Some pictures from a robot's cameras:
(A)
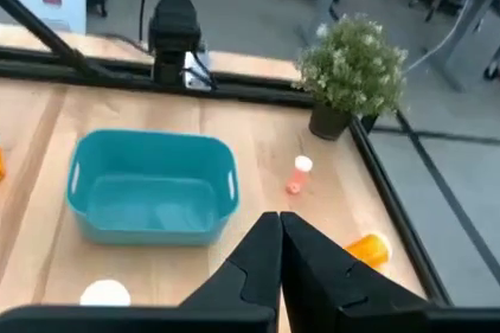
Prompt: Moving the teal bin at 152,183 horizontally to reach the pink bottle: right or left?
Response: right

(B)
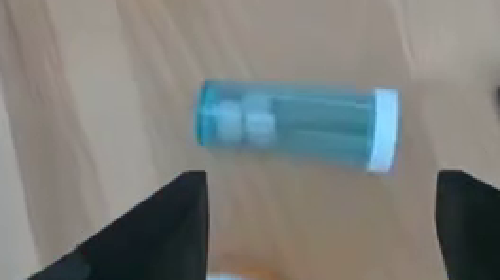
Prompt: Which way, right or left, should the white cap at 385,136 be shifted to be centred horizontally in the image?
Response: left

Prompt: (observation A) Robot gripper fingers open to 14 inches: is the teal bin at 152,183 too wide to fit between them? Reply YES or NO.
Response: NO

